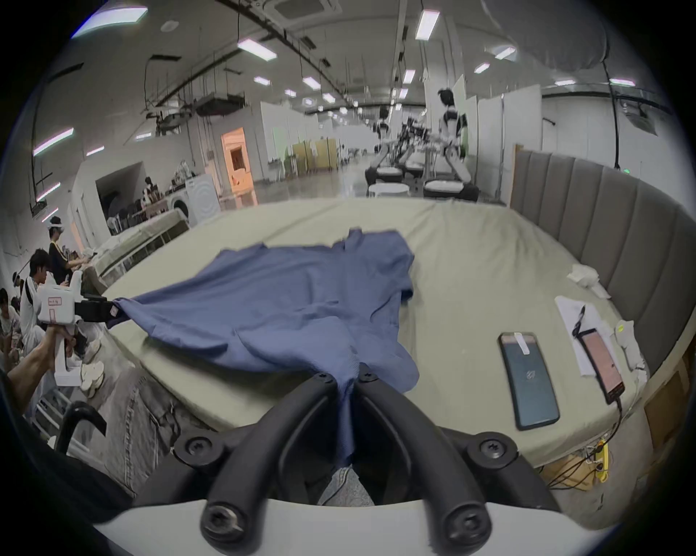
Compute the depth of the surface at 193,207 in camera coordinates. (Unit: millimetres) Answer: 2149 millimetres from the camera.
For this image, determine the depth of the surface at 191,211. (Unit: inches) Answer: It's roughly 85.4 inches from the lens.
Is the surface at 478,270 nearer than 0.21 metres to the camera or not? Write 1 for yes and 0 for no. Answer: 0
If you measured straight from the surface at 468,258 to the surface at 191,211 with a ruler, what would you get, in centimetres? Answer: Close to 309.9 centimetres.
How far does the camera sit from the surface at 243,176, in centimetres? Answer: I'd estimate 631.5 centimetres.
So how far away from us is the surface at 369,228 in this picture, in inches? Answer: It's roughly 26.5 inches from the lens.
